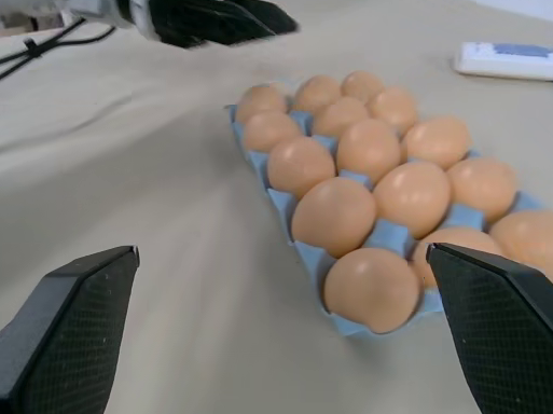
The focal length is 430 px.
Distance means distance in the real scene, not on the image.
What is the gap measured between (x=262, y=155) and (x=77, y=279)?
0.212m

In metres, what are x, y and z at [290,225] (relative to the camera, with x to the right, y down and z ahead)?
(0.007, 0.011, 0.236)

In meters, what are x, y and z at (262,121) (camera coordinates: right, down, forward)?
(-0.010, -0.058, 0.290)

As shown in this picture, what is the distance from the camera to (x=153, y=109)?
0.414 meters

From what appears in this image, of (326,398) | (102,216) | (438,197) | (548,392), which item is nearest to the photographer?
(548,392)

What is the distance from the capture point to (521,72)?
0.462 meters

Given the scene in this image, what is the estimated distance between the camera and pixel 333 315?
0.184m

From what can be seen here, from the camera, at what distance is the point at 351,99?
1.009 feet

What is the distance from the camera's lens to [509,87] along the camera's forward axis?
449 millimetres

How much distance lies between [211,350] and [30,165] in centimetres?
23.9

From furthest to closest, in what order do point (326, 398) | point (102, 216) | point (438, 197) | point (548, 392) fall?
point (102, 216) → point (438, 197) → point (326, 398) → point (548, 392)

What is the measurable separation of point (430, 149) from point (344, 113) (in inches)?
2.46

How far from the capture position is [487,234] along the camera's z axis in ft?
0.699

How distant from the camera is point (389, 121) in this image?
0.309m

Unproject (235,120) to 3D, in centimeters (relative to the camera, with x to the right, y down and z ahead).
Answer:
(-3.4, -7.0, 34.7)

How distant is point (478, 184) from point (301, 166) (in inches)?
3.85

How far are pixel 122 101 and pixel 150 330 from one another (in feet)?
0.953

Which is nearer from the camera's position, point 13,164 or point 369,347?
point 369,347

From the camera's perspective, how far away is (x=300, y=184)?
247 mm

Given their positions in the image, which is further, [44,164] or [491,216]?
[44,164]

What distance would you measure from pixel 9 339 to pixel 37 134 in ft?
1.226

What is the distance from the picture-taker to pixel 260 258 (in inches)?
9.94

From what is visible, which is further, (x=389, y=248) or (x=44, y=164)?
(x=44, y=164)
